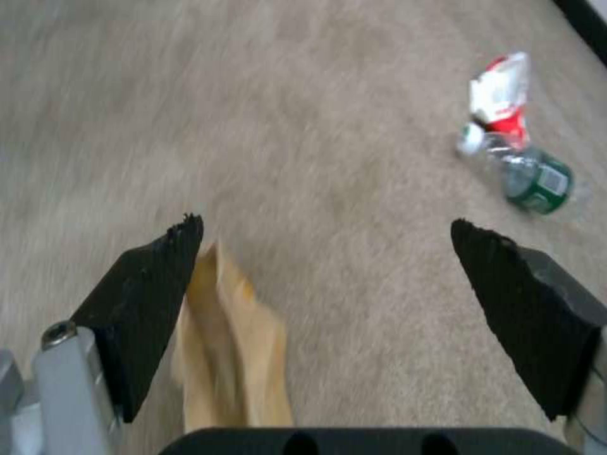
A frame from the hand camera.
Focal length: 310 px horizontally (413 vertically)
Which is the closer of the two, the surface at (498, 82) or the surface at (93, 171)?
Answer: the surface at (93, 171)
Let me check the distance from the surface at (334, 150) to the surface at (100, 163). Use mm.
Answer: approx. 226mm
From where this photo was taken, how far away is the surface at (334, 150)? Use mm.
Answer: approx. 351mm
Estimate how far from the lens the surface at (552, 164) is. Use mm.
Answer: approx. 415mm
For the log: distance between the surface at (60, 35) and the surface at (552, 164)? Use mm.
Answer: approx. 576mm
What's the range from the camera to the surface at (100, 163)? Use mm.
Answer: approx. 250mm
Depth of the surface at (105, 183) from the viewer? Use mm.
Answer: approx. 246mm
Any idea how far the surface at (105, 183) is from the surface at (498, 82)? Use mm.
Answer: approx. 556mm
